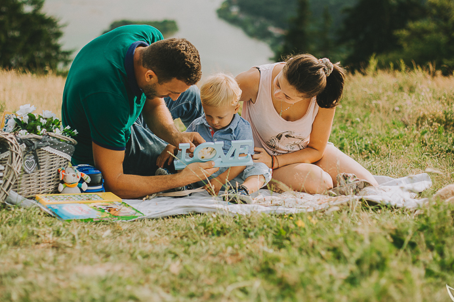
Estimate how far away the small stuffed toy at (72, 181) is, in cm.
272.7
